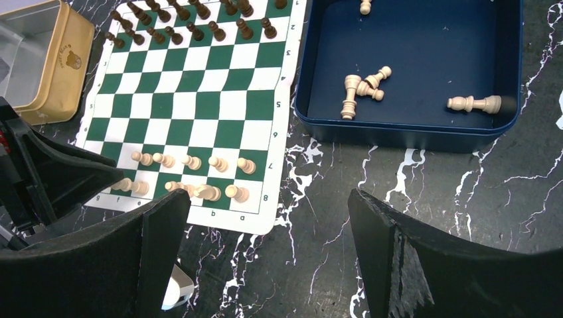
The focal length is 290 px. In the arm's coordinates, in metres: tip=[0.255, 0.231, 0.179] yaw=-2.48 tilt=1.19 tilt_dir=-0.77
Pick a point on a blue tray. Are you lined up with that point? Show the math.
Blue tray: pixel (398, 138)
Spot straight below the gripper: (324, 221)
Error right in the image ≈ 0.080 m
Error up in the image ≈ 0.071 m
Image right, in the arm's axes = (cos(yaw), sin(yaw)) = (cos(-2.48), sin(-2.48)) = (-0.789, -0.614)
Image up, in the arm's axes = (-sin(yaw), cos(yaw)) = (0.614, -0.789)
Move = error right × image right + error up × image up = 0.080 × (-0.789, -0.614) + 0.071 × (0.614, -0.789) = (-0.020, -0.105) m
New position = tip + move = (0.255, 0.231) + (-0.020, -0.105) = (0.235, 0.126) m
Length of the move = √((-0.020)² + (-0.105)²) = 0.107 m
Lined up (within 0.02 m)? 0.107 ≥ 0.02, so no
